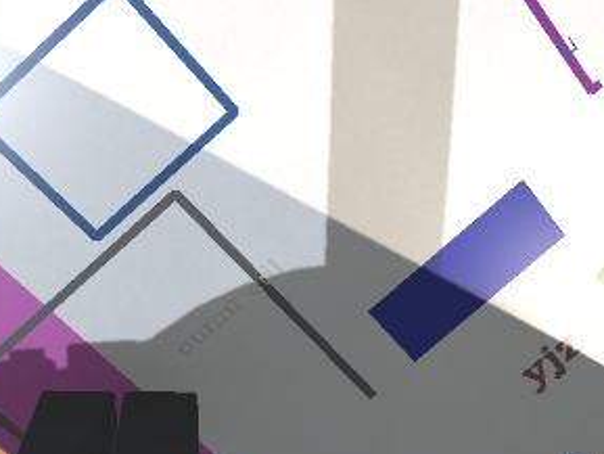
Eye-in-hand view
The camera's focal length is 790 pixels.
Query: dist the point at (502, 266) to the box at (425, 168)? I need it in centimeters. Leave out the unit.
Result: 2.0
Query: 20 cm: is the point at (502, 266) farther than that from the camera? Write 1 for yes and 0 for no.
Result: 0
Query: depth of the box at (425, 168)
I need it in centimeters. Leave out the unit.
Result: 11.0
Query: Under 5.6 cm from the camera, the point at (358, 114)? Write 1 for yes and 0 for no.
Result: 0
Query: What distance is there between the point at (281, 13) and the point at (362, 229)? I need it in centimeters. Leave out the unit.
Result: 3.2
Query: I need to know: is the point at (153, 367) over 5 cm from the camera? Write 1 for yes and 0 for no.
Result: 1
